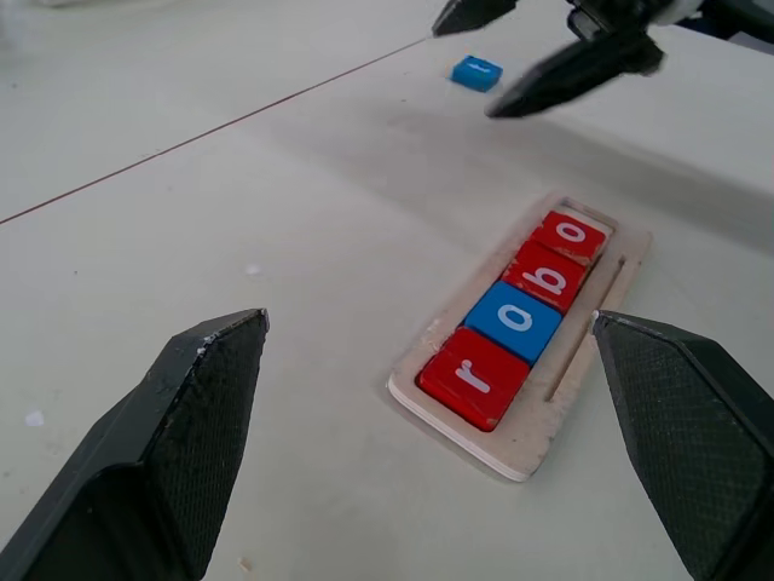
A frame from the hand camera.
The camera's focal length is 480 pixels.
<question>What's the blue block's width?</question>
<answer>35 mm</answer>
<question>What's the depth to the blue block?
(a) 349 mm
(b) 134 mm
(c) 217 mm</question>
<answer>(a) 349 mm</answer>
